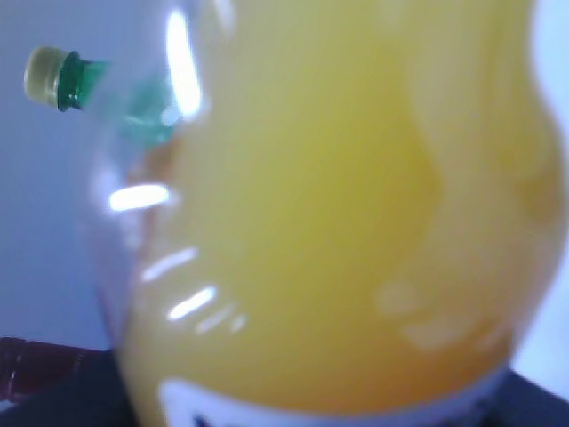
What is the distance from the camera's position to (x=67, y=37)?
272 mm

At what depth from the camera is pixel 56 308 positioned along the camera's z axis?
0.268 metres

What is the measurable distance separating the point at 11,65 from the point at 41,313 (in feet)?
0.500

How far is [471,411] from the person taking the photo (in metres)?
0.067

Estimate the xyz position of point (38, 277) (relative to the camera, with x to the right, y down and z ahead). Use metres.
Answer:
(-0.151, 0.047, 0.268)

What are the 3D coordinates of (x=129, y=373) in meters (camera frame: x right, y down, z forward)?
(-0.027, 0.030, 0.076)

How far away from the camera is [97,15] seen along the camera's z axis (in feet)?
0.890

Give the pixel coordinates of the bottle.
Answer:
(338,223)

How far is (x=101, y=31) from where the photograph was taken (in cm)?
27.0

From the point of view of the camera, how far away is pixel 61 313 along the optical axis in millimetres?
268

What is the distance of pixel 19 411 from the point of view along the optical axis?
63 millimetres

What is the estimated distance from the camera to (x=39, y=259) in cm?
26.7
